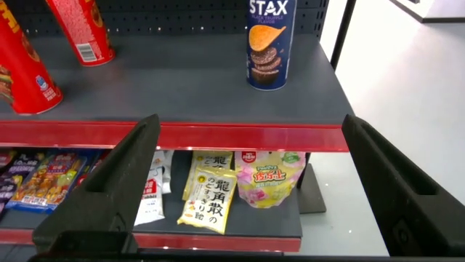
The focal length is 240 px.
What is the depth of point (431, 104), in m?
1.818
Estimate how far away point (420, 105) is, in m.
1.819
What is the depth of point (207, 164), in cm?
78.7
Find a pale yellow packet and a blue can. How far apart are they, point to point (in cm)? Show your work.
Pale yellow packet: at (205, 211), depth ≈ 67.5 cm
Blue can: at (272, 13), depth ≈ 30.0 cm
Gap across the image ≈ 39.7 cm
Depth gap = 67.5 - 30.0 = 37.5 cm
Straight-line distance = sqrt(gap across the image^2 + depth gap^2) = sqrt(39.7^2 + 37.5^2) = 54.6 cm
